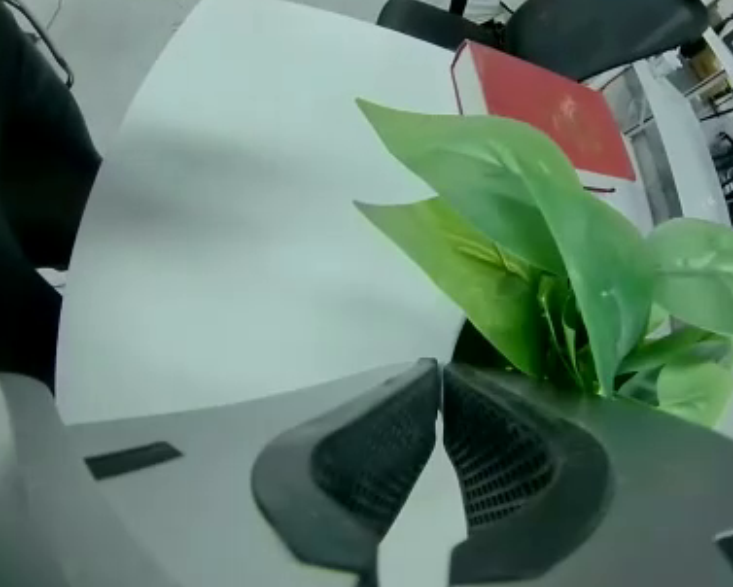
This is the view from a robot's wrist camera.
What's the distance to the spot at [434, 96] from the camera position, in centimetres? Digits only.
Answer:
29.1
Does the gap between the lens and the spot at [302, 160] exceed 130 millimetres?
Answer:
Yep
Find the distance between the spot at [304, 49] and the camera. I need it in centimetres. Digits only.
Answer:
26.5
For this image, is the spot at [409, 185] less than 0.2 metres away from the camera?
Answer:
Nope
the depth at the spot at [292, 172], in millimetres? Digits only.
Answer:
257
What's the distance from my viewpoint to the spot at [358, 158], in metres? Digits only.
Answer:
0.270
